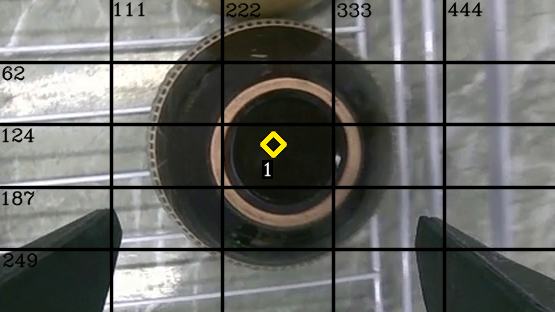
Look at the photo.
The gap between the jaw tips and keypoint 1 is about 4.3cm.
